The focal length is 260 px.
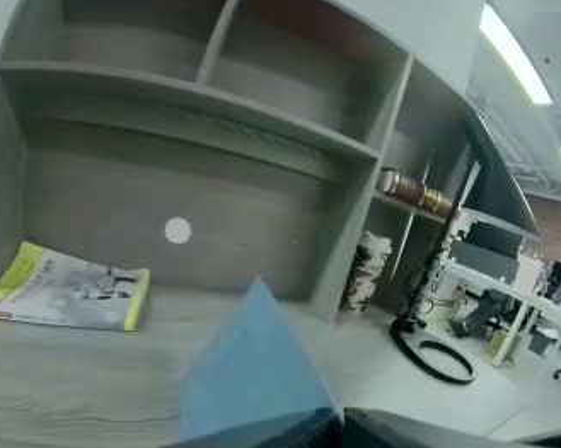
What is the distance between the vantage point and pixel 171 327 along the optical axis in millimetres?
361

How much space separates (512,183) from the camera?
1.058ft

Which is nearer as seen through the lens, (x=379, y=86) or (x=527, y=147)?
(x=379, y=86)

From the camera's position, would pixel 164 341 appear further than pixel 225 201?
No

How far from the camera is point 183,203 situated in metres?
0.496

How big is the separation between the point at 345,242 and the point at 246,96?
33.0 cm

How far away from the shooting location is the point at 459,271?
7.553 feet

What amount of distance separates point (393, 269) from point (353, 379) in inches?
16.15

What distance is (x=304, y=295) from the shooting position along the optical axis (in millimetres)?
587

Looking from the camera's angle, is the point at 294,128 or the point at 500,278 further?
the point at 500,278

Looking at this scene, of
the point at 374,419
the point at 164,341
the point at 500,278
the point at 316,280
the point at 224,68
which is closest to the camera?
the point at 374,419

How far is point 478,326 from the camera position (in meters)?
2.237

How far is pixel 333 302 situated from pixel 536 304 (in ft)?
7.483

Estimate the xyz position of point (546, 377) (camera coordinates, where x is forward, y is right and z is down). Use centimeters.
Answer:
(144.2, 271.9, 147.0)

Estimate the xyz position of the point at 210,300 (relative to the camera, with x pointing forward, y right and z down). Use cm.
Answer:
(48.1, -13.7, 14.1)

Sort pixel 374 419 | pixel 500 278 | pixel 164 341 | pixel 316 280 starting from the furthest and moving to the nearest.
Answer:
pixel 500 278
pixel 316 280
pixel 164 341
pixel 374 419

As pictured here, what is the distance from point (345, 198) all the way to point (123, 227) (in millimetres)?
425

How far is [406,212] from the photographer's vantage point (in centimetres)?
63.1

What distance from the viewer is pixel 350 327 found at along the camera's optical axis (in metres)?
0.473

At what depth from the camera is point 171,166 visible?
0.477 meters

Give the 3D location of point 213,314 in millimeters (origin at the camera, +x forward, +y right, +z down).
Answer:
(429, -119, 150)

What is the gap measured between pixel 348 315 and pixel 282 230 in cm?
24.0

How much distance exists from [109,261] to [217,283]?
21.6 centimetres
